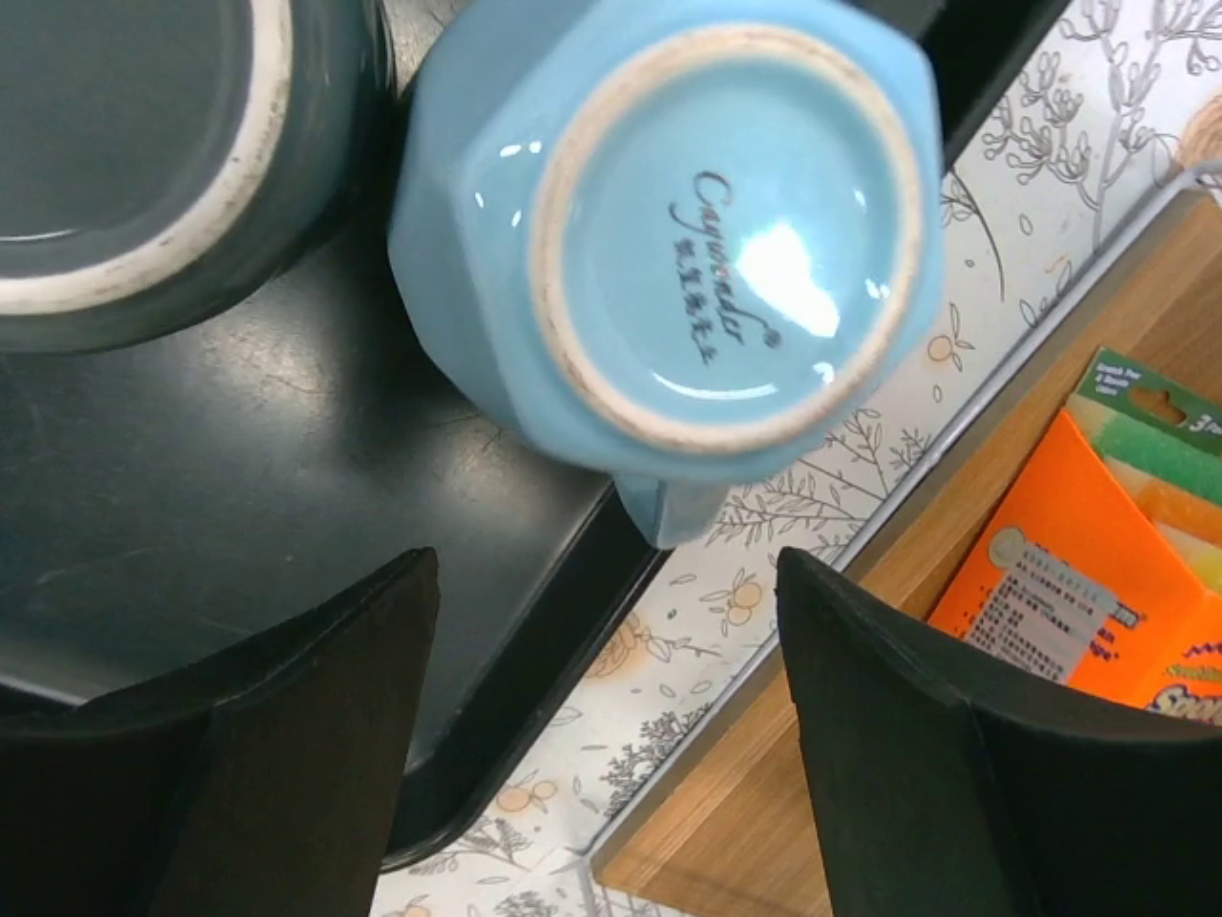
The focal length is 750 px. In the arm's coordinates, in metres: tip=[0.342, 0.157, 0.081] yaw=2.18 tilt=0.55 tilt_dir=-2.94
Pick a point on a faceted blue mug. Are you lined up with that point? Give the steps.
Faceted blue mug: pixel (707, 230)
Going straight down, the gripper lands at: (553, 452)
Error right in the image ~ 0.001 m
Error up in the image ~ 0.066 m
Image right, in the arm's axes = (cos(yaw), sin(yaw)) = (cos(2.18), sin(2.18)) = (-0.572, 0.820)
Image up, in the arm's axes = (-sin(yaw), cos(yaw)) = (-0.820, -0.572)
Move = error right * image right + error up * image up = 0.001 * (-0.572, 0.820) + 0.066 * (-0.820, -0.572) = (-0.055, -0.037) m
Target = tip + move = (0.342, 0.157) + (-0.055, -0.037) = (0.287, 0.120) m
Distance to move = sqrt((-0.055)**2 + (-0.037)**2) = 0.066 m
Lined up (within 0.02 m)? 0.066 >= 0.02, so no
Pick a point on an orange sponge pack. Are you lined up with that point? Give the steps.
Orange sponge pack: pixel (1089, 574)
Going straight down, the gripper lands at: (553, 452)
Error right in the image ~ 0.138 m
Error up in the image ~ -0.028 m
Image right, in the arm's axes = (cos(yaw), sin(yaw)) = (cos(2.18), sin(2.18)) = (-0.572, 0.820)
Image up, in the arm's axes = (-sin(yaw), cos(yaw)) = (-0.820, -0.572)
Move = error right * image right + error up * image up = 0.138 * (-0.572, 0.820) + (-0.028) * (-0.820, -0.572) = (-0.056, 0.129) m
Target = tip + move = (0.342, 0.157) + (-0.056, 0.129) = (0.286, 0.286) m
Distance to move = sqrt((-0.056)**2 + 0.129**2) = 0.141 m
Lined up (within 0.02 m)? 0.141 >= 0.02, so no
